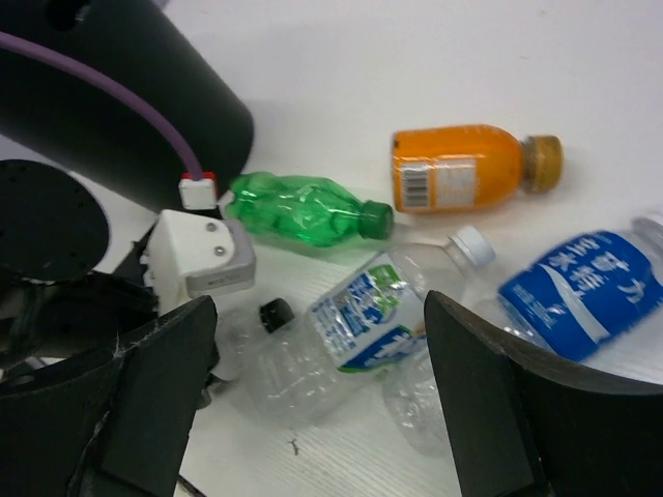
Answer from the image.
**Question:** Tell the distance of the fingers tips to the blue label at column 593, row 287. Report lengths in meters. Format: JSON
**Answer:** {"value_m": 0.161}

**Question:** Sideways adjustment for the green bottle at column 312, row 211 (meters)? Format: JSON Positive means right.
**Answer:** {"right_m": -0.012}

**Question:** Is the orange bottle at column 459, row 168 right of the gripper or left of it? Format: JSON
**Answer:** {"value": "right"}

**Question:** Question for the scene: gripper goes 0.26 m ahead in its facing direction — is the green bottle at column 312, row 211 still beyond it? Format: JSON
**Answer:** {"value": false}

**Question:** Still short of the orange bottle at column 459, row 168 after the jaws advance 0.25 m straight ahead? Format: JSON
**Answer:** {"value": false}

